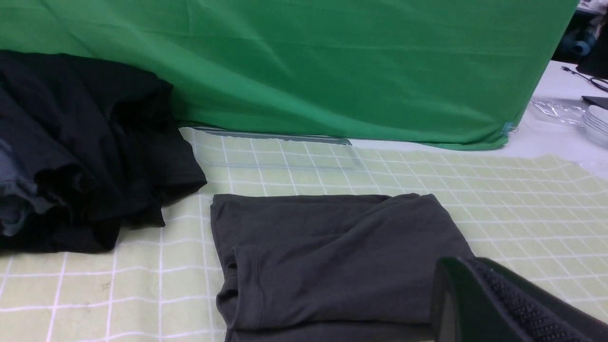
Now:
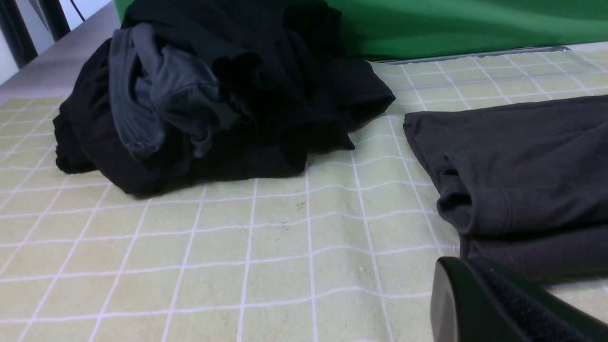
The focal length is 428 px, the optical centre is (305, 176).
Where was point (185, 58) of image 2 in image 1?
[6, 151]
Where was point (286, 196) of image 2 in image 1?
[92, 275]
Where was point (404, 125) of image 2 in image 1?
[211, 206]
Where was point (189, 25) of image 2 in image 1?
[13, 117]
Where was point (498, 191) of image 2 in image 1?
[257, 295]
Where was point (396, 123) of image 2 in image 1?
[205, 203]
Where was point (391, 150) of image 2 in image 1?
[195, 232]
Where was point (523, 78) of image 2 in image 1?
[311, 168]
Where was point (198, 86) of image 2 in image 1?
[16, 182]
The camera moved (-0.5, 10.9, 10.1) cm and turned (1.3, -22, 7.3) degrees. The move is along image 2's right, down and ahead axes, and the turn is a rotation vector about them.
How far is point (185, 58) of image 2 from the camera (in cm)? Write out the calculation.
Match in image 1: (6, 151)
Lens distortion: small
Without the rotation = (6, 151) rotated by (-1.3, 22, -7.3) degrees = (206, 187)
Disparity in y = 187 - 58 = 129 px
Pixels from centre = 187 - 176 = 11 px
Depth = (focal length · move down - pixels from centre · move ahead) / disparity = (428 · 10.9 - 11 · 10.1) / 129 = (4665.2 - 111.1) / 129 = 4554.1 / 129 = 35.3 cm
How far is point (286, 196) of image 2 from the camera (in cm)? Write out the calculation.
Match in image 1: (92, 275)
Lens distortion: small
Without the rotation = (92, 275) rotated by (-1.3, 22, -7.3) degrees = (284, 289)
Disparity in y = 289 - 196 = 93 px
Pixels from centre = 289 - 176 = 113 px
Depth = (focal length · move down - pixels from centre · move ahead) / disparity = (428 · 10.9 - 113 · 10.1) / 93 = (4665.2 - 1141.3) / 93 = 3523.9 / 93 = 37.9 cm
